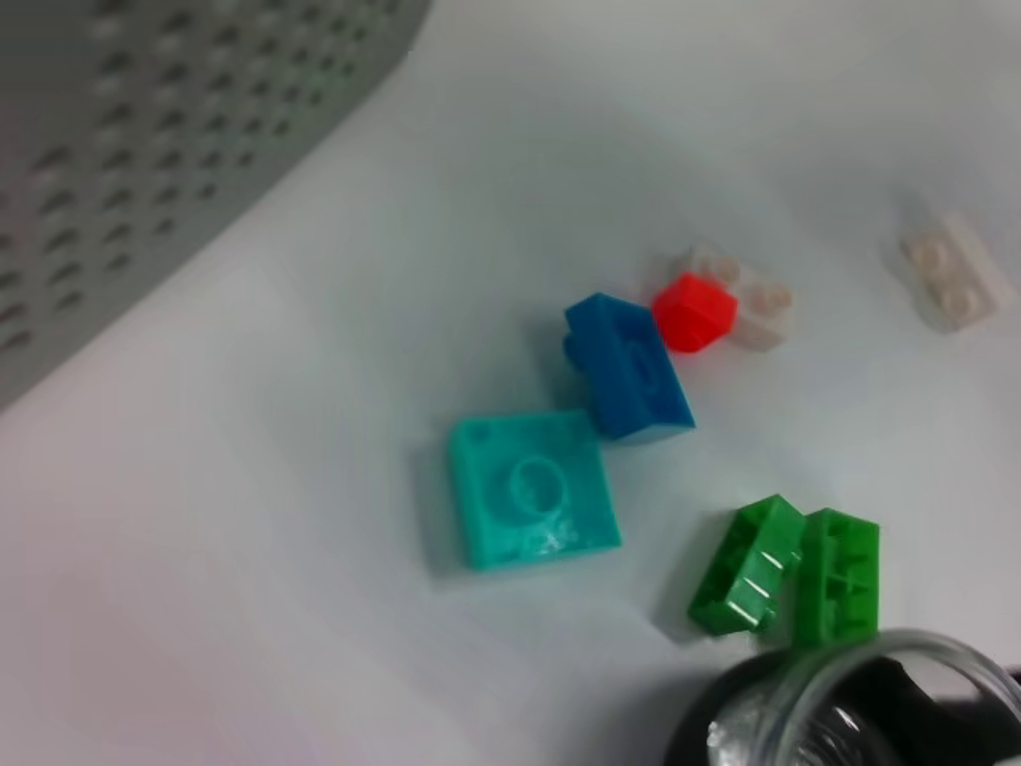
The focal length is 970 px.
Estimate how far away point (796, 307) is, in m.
0.271
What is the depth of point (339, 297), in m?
0.220
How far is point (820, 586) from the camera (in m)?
0.228
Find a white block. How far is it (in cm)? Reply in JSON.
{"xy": [969, 288], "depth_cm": 28.3}
